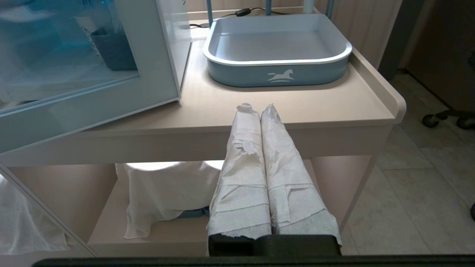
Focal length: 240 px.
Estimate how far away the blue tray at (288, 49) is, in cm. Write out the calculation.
Real size ≈ 34.0 cm
Opposite edges: (203, 54), (351, 47)
Size in the image = √((351 - 203)² + (54 - 47)²) = 148 px
Distance = focal length · real size / size in the image = 240 · 34.0 / 148 = 55.1 cm
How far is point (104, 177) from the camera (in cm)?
91.3
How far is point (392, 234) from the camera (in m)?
1.199
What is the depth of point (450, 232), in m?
1.209
